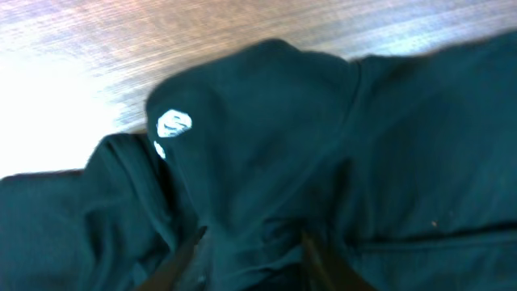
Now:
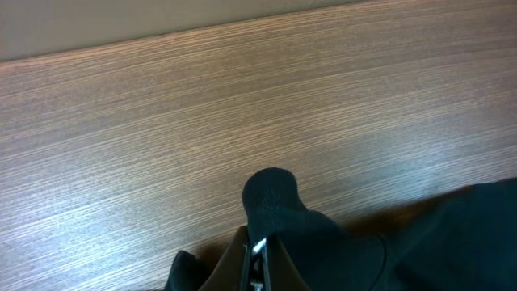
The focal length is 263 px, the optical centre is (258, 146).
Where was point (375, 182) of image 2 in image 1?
[372, 31]
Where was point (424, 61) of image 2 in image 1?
out of view
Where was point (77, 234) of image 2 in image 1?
out of view
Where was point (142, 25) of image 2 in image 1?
out of view
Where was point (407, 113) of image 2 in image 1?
out of view
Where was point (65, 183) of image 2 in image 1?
out of view
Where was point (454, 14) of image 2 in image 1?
out of view
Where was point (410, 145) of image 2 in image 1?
out of view
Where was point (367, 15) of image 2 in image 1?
out of view
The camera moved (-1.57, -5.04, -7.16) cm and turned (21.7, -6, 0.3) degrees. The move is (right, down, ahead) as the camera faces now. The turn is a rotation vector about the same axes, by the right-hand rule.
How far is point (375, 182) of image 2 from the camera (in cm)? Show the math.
In image 1: (372, 31)
Lens distortion: small
Without the rotation = (372, 31) rotated by (-21.7, 6, -0.3) degrees = (394, 134)
Parallax in y = 134 − 182 = -48 px
Pixels from centre = 134 − 146 = -12 px
Depth = (focal length × move down − pixels from centre × move ahead) / parallax = (263 × (-5.04) − (-12) × (-7.16)) / (-48) = (-1325.52 − 85.92) / (-48) = -1411.44 / (-48) = 29.4 cm
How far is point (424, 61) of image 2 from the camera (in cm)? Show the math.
In image 1: out of view, so can't triangulate
Estimated depth ≈ 33.4 cm
